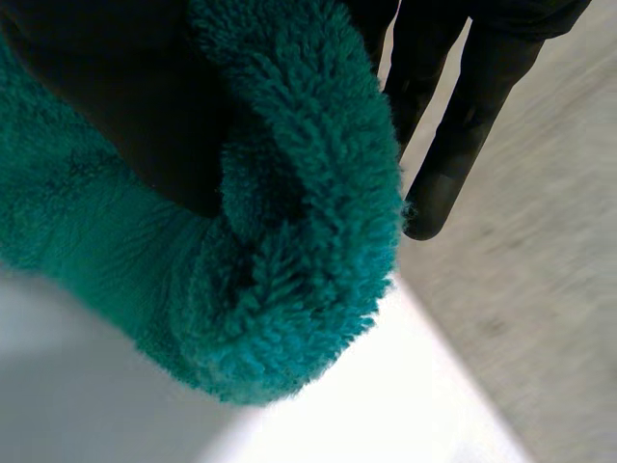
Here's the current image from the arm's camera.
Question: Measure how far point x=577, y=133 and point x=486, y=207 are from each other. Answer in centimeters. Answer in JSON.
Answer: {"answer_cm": 15.3}

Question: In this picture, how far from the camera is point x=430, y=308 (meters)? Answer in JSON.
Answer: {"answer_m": 0.584}

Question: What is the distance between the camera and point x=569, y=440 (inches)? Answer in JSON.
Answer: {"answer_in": 18.9}

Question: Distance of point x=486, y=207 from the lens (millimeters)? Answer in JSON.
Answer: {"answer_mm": 564}

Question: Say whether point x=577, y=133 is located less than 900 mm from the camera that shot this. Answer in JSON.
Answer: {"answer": true}

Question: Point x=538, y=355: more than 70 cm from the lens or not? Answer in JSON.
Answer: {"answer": false}

